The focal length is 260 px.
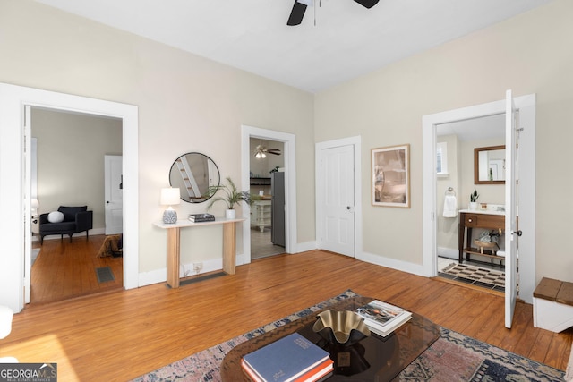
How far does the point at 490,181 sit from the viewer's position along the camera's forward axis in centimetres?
494

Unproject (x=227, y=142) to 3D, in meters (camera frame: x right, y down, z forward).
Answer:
(-0.96, -0.79, 4.29)

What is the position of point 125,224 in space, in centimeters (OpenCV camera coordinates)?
(-209, 43, 342)

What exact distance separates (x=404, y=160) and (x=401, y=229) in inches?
42.5

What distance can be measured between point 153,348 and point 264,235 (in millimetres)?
5192

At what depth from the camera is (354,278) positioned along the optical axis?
3.76 meters

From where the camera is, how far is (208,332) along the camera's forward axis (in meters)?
2.38

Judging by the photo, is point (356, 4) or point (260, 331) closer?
point (260, 331)

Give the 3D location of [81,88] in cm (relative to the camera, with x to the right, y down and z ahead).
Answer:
(-242, -121, 309)

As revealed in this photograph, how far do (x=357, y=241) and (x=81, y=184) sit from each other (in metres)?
7.03

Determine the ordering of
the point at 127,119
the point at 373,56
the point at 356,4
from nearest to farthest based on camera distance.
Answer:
the point at 356,4
the point at 127,119
the point at 373,56

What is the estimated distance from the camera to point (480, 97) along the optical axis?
3.33m

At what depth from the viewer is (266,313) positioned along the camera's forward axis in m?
2.73

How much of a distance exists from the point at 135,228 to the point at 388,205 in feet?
12.3

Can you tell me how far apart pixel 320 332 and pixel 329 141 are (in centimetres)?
408

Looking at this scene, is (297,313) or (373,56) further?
(373,56)

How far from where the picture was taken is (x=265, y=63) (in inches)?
167

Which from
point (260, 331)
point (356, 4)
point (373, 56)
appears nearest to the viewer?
point (260, 331)

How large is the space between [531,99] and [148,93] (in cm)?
465

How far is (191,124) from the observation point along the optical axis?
12.9 feet

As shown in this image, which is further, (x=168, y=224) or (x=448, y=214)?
(x=448, y=214)

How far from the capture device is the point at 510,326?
2400 millimetres

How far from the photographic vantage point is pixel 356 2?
2551 millimetres
